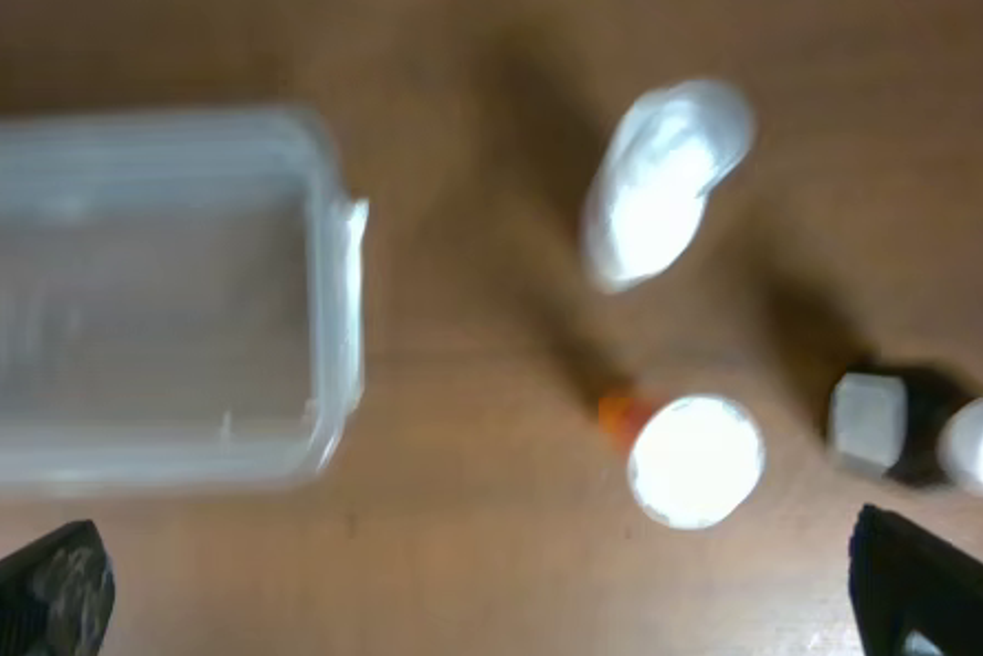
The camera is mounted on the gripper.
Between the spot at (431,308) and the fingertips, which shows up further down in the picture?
The fingertips.

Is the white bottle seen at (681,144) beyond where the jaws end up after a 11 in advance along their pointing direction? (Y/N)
N.

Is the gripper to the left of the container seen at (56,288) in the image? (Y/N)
N.

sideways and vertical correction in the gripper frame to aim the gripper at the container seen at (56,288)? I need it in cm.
20.6 cm to the left / 7.7 cm down.

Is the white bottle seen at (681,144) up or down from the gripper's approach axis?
Up.

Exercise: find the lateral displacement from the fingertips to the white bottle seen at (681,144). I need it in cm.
6.8 cm to the right.

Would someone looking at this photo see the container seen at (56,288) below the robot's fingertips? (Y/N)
N.

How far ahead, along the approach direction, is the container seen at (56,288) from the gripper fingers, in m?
0.264 m.

